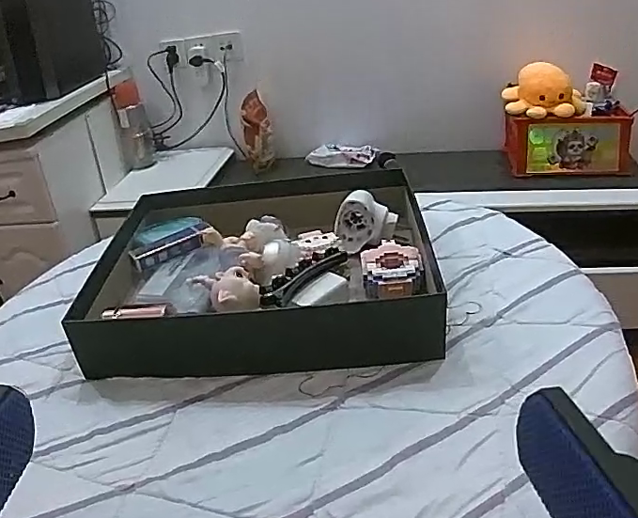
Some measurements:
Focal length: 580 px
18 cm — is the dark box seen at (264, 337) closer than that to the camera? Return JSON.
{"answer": false}
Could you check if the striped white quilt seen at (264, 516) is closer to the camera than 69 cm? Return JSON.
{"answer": true}
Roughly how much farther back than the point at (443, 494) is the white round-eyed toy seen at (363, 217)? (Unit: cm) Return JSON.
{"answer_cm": 25.1}
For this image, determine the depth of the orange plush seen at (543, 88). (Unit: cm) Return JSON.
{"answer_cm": 131.4}
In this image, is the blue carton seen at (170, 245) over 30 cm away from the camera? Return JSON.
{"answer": true}
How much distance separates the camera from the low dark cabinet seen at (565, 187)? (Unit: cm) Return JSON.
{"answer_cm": 134.5}
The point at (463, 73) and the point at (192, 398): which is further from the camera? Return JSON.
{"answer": "point at (463, 73)"}
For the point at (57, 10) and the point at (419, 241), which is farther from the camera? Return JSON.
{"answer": "point at (57, 10)"}
